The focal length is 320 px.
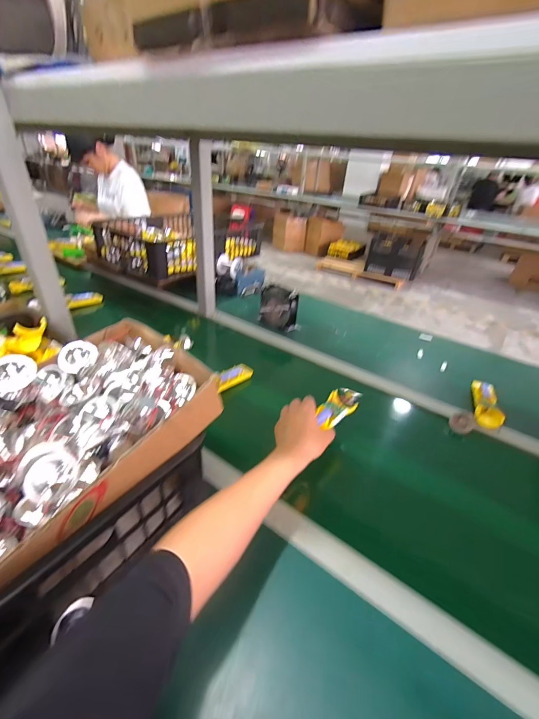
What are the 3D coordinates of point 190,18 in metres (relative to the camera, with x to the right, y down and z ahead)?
(-0.066, -0.286, 0.270)

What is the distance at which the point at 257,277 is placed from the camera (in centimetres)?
125.9

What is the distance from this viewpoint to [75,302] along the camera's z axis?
1.031 metres

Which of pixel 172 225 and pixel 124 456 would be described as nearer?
pixel 124 456

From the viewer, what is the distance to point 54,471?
1.103 feet

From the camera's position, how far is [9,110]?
501 millimetres

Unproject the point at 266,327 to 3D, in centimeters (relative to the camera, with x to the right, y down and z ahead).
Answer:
(-0.9, -10.2, 102.7)

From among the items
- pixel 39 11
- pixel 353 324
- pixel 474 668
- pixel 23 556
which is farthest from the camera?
pixel 353 324

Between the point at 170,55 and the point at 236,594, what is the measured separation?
594 millimetres

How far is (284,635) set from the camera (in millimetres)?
375

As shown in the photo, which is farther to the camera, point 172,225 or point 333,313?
point 172,225

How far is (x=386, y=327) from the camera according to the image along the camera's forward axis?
1.055 m

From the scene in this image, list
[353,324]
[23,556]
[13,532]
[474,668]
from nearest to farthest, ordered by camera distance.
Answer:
1. [23,556]
2. [13,532]
3. [474,668]
4. [353,324]

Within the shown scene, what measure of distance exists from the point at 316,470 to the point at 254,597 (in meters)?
0.263

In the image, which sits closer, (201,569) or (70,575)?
(201,569)

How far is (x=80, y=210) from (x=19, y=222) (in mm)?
1488

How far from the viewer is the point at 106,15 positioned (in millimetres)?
413

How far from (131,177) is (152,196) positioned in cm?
77.5

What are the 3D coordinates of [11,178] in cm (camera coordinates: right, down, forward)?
(-43.2, -30.1, 53.7)

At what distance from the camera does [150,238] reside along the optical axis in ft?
4.234

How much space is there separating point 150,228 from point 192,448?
44.33 inches

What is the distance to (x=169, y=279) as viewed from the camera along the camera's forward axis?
109.5 centimetres

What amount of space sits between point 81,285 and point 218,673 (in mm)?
1421
